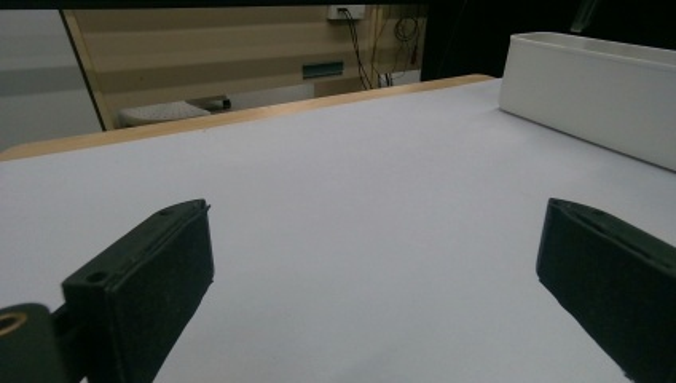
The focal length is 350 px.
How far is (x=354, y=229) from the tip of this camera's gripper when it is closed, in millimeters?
141

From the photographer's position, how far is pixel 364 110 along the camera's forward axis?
46.4cm

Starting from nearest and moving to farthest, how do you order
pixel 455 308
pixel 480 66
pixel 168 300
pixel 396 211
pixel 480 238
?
pixel 168 300
pixel 455 308
pixel 480 238
pixel 396 211
pixel 480 66

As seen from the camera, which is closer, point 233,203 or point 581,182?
point 233,203

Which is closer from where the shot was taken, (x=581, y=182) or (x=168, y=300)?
(x=168, y=300)

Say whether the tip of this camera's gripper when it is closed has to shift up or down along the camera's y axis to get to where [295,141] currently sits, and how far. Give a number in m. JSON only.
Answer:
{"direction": "up", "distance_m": 0.062}

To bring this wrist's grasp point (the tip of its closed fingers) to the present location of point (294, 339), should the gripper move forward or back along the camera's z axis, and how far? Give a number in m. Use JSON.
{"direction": "forward", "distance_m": 0.063}

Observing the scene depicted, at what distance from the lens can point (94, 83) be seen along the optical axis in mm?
1183

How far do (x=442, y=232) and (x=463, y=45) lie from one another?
1328mm

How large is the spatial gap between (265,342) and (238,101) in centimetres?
201.6

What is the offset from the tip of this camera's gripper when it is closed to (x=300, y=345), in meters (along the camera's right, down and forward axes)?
(-0.029, 0.070, 0.060)

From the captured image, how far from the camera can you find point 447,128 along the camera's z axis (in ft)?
1.38

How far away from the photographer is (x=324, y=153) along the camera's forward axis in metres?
0.35

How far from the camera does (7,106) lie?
1.07m

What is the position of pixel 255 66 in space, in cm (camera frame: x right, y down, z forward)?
(-34.4, -52.2, 143.8)

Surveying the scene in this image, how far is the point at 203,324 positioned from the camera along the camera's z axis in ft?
0.59

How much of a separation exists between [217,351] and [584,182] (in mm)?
337

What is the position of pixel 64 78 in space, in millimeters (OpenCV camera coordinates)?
(-893, -367, 1118)

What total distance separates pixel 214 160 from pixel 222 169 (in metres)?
0.02

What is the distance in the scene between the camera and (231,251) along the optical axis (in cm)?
22.9

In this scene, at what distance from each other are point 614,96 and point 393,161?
24.5 cm

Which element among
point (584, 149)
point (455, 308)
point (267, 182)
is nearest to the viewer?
point (455, 308)

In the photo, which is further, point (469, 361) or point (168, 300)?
point (469, 361)

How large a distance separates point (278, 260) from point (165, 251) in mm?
157

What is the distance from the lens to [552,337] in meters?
0.18

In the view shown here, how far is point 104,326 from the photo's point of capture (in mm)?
56

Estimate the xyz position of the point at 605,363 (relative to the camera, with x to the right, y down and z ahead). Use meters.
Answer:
(0.132, 0.085, 0.170)
